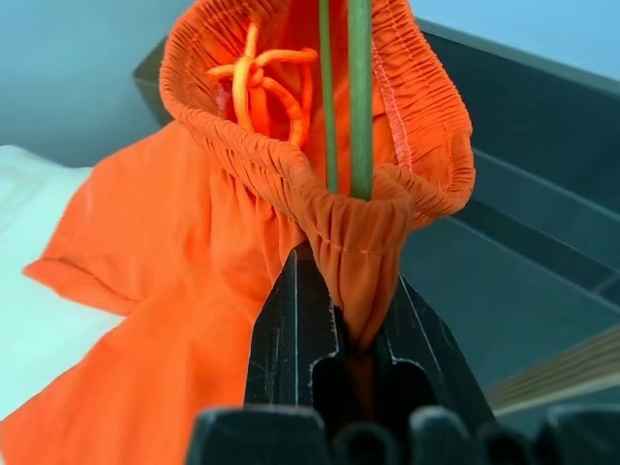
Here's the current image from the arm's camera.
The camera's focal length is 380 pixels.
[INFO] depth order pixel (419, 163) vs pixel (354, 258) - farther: pixel (419, 163)
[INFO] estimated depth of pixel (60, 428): 16.9 cm
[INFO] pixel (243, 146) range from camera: 8.7 cm
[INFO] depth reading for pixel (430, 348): 6.2 cm
